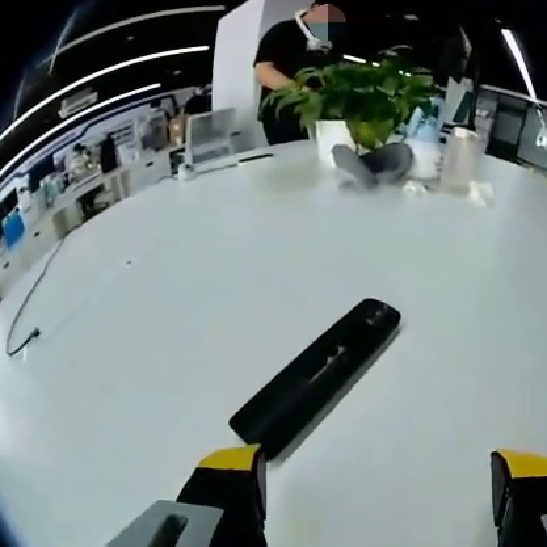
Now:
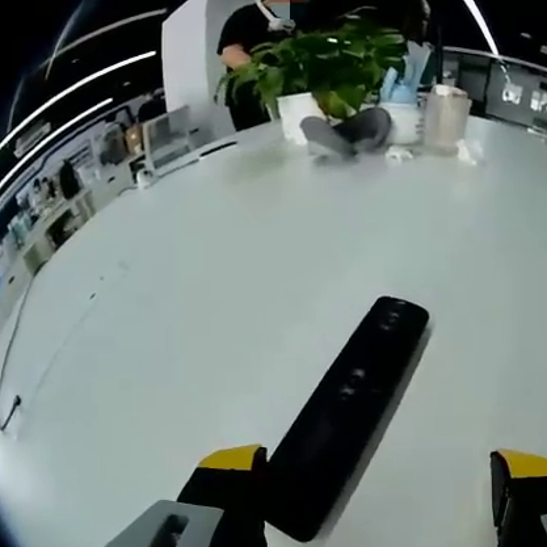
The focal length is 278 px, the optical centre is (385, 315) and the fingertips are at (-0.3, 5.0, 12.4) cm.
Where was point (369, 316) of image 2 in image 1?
[351, 313]
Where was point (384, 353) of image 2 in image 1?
[359, 340]
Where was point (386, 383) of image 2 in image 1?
[349, 367]
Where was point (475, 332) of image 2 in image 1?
[439, 339]
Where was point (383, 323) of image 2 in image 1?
[368, 318]
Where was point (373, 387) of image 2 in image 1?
[343, 364]
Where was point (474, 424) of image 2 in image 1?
[422, 418]
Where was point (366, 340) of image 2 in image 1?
[347, 329]
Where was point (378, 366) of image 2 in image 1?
[353, 350]
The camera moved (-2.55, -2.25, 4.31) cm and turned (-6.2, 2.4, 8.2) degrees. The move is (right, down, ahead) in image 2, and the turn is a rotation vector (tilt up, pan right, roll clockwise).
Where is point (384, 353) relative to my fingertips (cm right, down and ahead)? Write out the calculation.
Same point in image 1: (359, 340)
Lens distortion: small
Corrected for the turn = (359, 340) rotated by (6.2, -2.4, -8.2) degrees = (349, 314)
Disparity in y = 314 - 353 = -39 px
Pixels from centre = 314 - 315 = -1 px
Depth = (focal length * move down - pixels from centre * move ahead) / disparity = (278 * (-2.25) - (-1) * 4.31) / (-39) = (-625.5 - (-4.31)) / (-39) = -621.19 / (-39) = 15.9 cm
Right of the camera = (x - centre x) * depth / focal length = (384 - 385) * 15.9 / 278 = -0.1 cm
Down from the camera = (y - centre y) * depth / focal length = (353 - 315) * 15.9 / 278 = 2.2 cm
Offset = (right, down, depth) - fingertips = (-0.1, 2.2, 15.9) - (-0.3, 5.0, 12.4) = (0.2, -2.8, 3.5) cm
Between the fingers? no
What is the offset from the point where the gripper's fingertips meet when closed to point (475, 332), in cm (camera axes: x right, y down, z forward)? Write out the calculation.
Same point in image 1: (439, 339)
Lens distortion: too large to triangulate
Depth ≈ 18.5 cm
Right of the camera ≈ 6.2 cm
Down from the camera ≈ 1.2 cm
Offset = (right, down, depth) - fingertips = (6.2, 1.2, 18.5) - (-0.3, 5.0, 12.4) = (6.5, -3.8, 6.1) cm
Between the fingers? no
